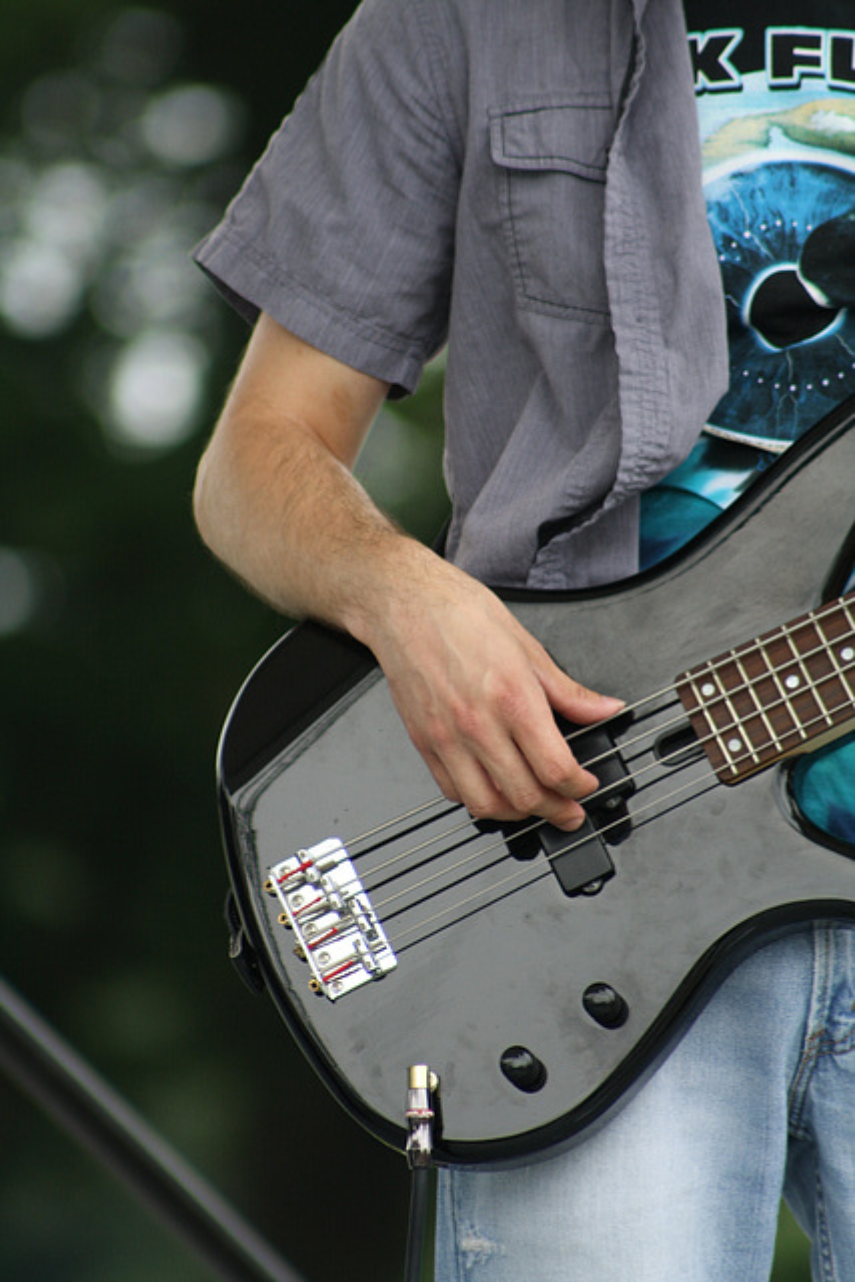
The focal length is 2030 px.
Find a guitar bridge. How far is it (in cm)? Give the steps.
Pixel: (331, 918)
Edge pixels: (301, 850), (361, 986)
Size in the image = sqrt((361 - 301)**2 + (986 - 850)**2) = 149 px
Actual size ~ 8.3 cm
Depth = focal length * actual size / size in the image = 2030 * 8.3 / 149 = 113.1 cm
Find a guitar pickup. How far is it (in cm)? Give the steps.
Pixel: (599, 820)
Edge pixels: (571, 896), (607, 730)
Size in the image = sqrt((607 - 571)**2 + (896 - 730)**2) = 170 px
Actual size ~ 9.3 cm
Depth = focal length * actual size / size in the image = 2030 * 9.3 / 170 = 111.1 cm
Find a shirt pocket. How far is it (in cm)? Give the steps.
Pixel: (555, 201)
Edge pixels: (549, 105), (563, 311)
Size in the image = sqrt((563 - 549)**2 + (311 - 105)**2) = 206 px
Actual size ~ 12.2 cm
Depth = focal length * actual size / size in the image = 2030 * 12.2 / 206 = 120.2 cm
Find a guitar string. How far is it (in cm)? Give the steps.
Pixel: (527, 878)
Edge pixels: (395, 946), (715, 782)
Size in the image = sqrt((715 - 395)**2 + (946 - 782)**2) = 360 px
Actual size ~ 19.9 cm
Depth = focal length * actual size / size in the image = 2030 * 19.9 / 360 = 112.2 cm
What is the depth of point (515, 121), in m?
1.187
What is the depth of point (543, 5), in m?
1.205
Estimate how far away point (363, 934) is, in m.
1.129
